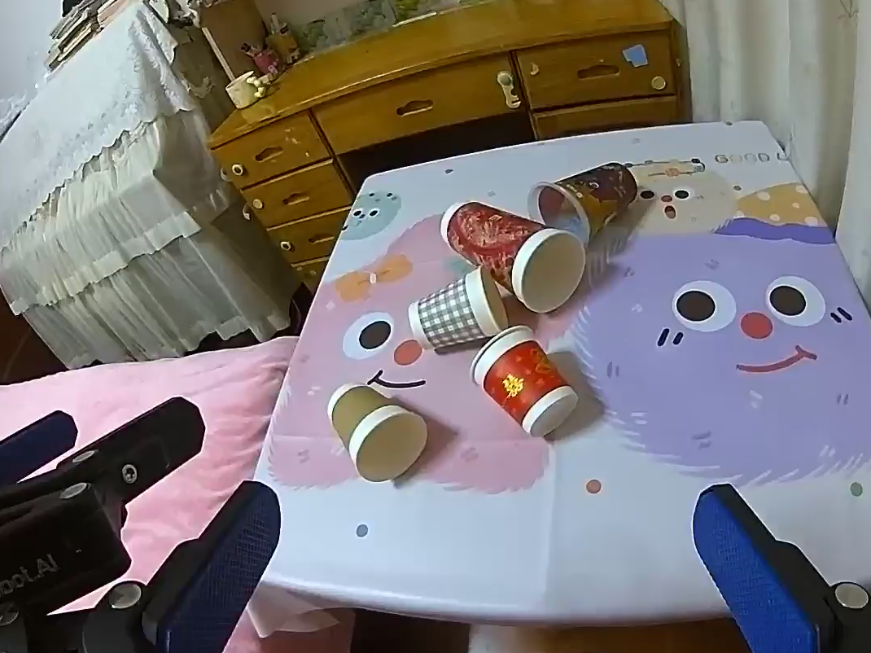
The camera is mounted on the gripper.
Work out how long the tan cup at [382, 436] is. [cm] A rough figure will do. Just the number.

12

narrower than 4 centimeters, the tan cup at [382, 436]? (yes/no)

no

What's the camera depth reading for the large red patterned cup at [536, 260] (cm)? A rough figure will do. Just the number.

60

